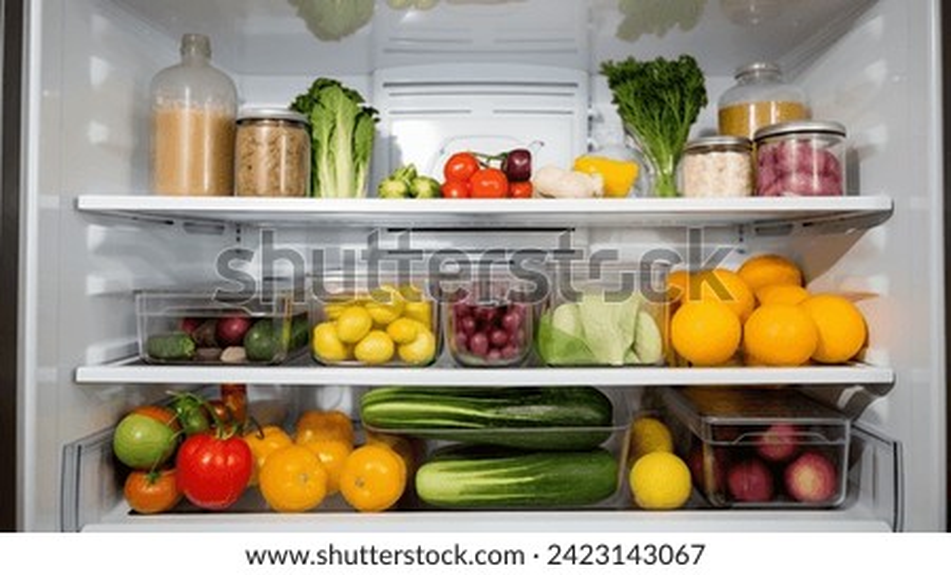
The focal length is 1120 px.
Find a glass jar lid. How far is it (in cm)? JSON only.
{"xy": [802, 127], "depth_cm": 103.8}
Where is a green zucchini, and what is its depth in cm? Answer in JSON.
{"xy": [493, 415], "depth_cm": 109.3}
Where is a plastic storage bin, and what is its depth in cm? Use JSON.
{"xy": [759, 447], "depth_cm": 107.6}
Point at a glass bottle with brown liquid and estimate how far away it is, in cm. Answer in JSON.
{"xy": [193, 125], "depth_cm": 108.0}
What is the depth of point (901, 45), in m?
1.010
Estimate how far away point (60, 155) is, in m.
0.997
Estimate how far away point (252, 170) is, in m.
1.060
